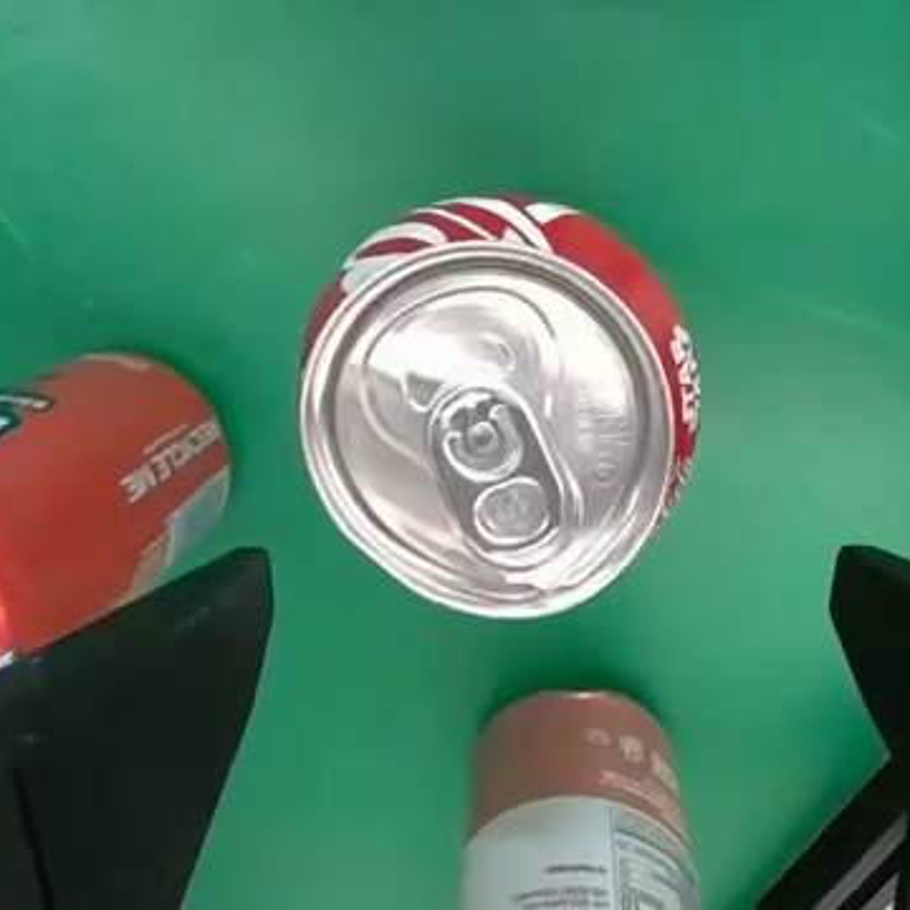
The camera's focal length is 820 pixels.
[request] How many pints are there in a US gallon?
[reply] There are 8 pints in a US gallon.
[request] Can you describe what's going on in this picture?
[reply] A camera looks down on a green surface where a drink can stands upright in the middle, its silver lid and pull tab facing up. Two more containers lie nearby, a red one at the left and a reddish-brown and pale one at the bottom. Dark gripper fingers reach in from the lower left and right edges.
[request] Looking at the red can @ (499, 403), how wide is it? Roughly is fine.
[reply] About 2 in across.
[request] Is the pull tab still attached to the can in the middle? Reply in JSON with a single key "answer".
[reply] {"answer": "yes"}
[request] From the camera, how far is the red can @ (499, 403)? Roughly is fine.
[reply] The camera is 4 in from the red can @ (499, 403).
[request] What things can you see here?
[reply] I can see an upright red can with a silver top, a red can on its side, a reddish-brown and pale can-like container, two dark gripper fingers and a green surface.
